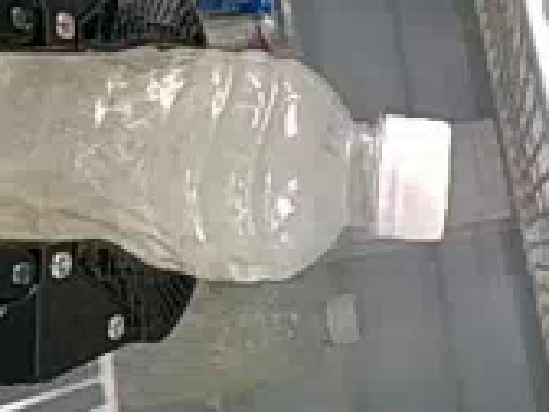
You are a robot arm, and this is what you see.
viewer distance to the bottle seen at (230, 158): 15.4 cm.
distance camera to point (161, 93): 15.4 cm.
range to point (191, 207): 15.4 cm.
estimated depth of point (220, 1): 47.2 cm.
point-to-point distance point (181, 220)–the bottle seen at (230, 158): 1.6 cm.
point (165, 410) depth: 62.3 cm.
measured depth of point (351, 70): 62.9 cm.
